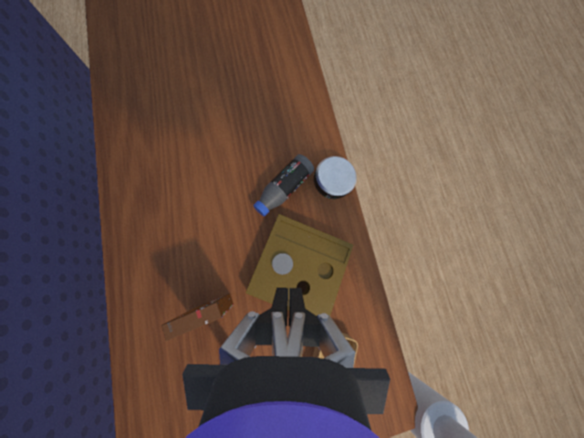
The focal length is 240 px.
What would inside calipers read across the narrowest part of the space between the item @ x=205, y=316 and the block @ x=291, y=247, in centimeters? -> 3.0 centimeters
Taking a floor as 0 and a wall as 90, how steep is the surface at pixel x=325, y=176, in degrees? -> 0 deg
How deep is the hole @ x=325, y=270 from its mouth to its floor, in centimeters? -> 1.0 centimeters
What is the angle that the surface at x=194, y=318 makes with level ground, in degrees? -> 0 deg
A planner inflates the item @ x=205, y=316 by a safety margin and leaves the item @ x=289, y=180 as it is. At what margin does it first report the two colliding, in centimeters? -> 15.6 centimeters
